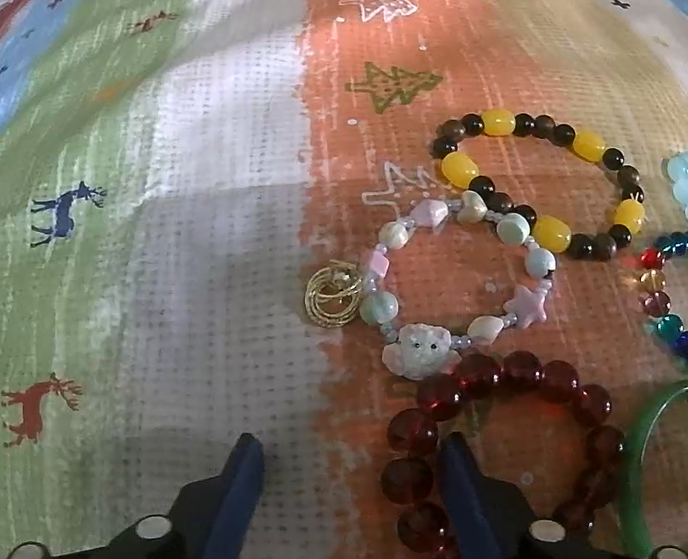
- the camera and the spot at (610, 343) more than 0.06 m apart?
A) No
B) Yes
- B)
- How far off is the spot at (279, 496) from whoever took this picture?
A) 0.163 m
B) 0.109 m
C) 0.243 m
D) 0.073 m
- B)
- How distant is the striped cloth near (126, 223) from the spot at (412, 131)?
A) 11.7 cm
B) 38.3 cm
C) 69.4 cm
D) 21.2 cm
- A)
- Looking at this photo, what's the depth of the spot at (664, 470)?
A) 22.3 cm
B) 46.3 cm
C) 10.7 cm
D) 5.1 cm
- C)
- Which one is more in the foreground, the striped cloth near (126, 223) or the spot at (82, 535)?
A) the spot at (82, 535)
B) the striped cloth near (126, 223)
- A)
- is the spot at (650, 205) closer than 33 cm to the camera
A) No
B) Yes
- B)
